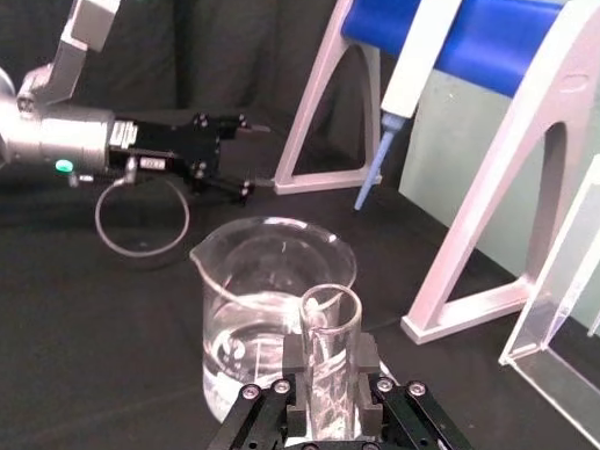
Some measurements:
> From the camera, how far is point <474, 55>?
approx. 0.360 metres
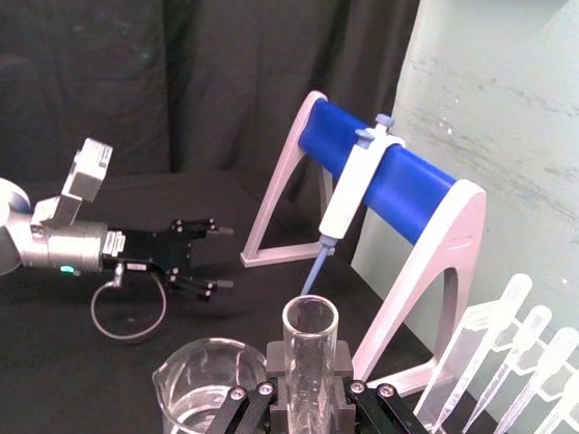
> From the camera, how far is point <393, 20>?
approx. 0.838 metres
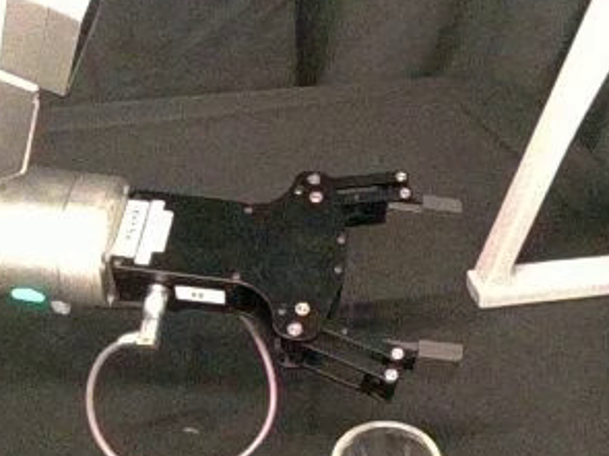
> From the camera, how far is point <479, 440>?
approx. 0.407 metres
